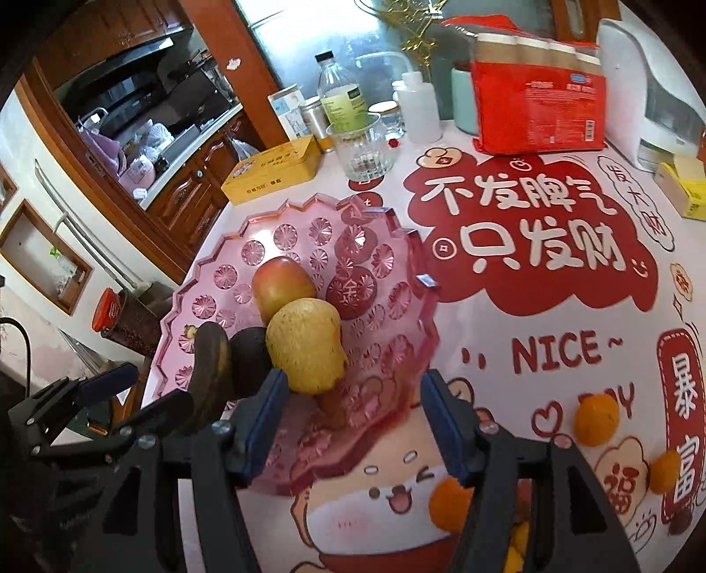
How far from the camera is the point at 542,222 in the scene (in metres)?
0.246

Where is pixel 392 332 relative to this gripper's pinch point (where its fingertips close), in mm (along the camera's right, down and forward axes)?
(27, -15, 66)

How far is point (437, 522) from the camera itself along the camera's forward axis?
12.6 centimetres

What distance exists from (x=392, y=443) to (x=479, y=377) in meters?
0.087

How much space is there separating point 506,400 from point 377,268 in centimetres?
15.5

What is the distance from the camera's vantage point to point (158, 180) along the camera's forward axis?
0.931 meters

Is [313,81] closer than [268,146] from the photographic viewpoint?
Yes

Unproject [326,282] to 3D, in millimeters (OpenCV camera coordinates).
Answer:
(-28, -21, 277)

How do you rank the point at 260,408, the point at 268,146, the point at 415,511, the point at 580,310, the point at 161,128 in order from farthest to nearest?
the point at 161,128 > the point at 268,146 > the point at 580,310 > the point at 415,511 > the point at 260,408

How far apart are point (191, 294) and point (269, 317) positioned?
122 millimetres

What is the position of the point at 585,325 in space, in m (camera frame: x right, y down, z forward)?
(0.211, 0.020, 0.178)

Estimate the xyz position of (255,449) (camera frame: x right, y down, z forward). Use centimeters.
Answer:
(-3.1, 4.5, 7.1)

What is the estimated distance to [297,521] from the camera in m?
0.170

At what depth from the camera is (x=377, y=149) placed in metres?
0.335

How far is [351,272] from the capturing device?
0.842 feet

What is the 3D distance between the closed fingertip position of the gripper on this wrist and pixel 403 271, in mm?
101

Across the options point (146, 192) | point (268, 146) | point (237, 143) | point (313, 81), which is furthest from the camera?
point (237, 143)

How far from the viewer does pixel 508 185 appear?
11.38 inches

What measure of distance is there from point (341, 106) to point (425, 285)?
37.5cm

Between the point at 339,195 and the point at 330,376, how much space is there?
28.2 cm

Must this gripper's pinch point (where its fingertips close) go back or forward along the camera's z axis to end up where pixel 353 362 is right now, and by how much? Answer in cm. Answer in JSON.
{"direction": "forward", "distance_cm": 9.4}

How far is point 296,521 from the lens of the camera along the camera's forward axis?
0.170 metres

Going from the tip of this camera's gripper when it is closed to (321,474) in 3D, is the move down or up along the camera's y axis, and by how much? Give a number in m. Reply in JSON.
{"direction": "down", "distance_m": 0.059}

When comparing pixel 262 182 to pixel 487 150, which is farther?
pixel 262 182

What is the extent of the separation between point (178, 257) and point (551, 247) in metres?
1.269

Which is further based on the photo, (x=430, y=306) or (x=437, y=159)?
(x=437, y=159)

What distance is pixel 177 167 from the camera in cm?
101.0
